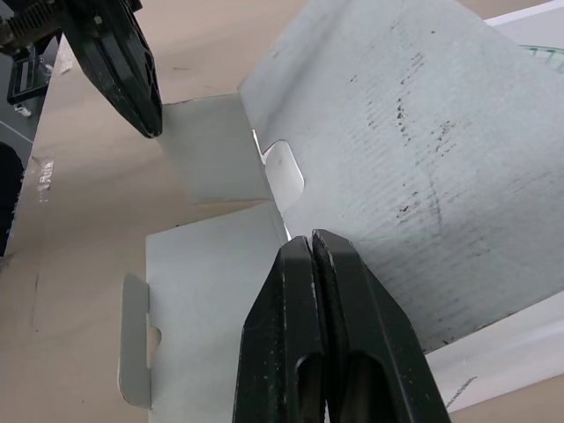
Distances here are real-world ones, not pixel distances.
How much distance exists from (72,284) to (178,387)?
0.351 feet

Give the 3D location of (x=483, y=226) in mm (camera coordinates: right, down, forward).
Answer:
(47, 3, 81)

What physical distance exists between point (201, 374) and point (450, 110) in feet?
0.525

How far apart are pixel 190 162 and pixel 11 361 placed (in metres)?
0.154

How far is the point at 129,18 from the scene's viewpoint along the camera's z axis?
165 mm

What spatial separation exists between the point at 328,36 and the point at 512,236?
0.099 meters

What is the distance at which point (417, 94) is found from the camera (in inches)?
4.00

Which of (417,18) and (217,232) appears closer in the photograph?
(417,18)

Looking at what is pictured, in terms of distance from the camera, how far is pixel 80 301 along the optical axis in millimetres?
211

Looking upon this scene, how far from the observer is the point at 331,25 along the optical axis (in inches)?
5.24

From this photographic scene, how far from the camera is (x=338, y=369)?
0.200 feet

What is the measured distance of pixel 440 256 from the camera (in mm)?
85

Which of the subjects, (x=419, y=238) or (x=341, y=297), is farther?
(x=419, y=238)

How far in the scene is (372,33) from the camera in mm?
118

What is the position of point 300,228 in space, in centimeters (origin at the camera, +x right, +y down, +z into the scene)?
(0.5, 0.5, 11.9)

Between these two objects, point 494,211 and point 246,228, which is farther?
point 246,228

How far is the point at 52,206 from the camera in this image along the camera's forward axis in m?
0.269

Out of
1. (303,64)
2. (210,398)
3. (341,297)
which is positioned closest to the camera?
(341,297)

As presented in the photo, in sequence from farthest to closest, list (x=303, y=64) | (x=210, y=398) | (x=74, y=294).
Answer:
(x=74, y=294), (x=210, y=398), (x=303, y=64)

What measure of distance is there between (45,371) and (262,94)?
190 mm

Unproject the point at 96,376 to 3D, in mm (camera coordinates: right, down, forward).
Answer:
(-101, 87, 181)

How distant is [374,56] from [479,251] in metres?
0.073

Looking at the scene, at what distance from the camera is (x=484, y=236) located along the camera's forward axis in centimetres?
8.1
